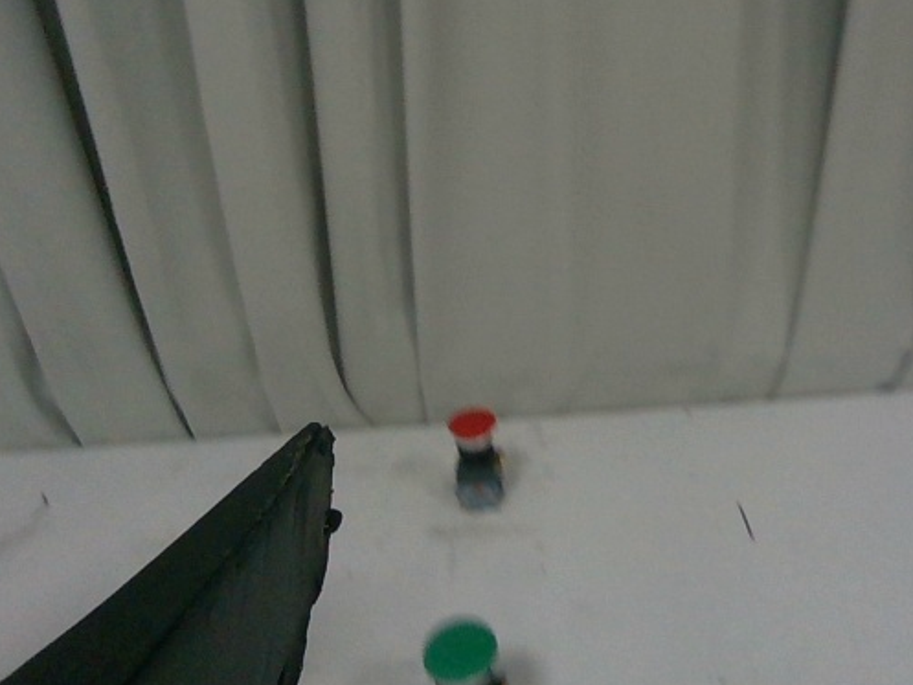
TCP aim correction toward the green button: Left: 2 inches, down: 11 inches
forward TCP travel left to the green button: 6 inches
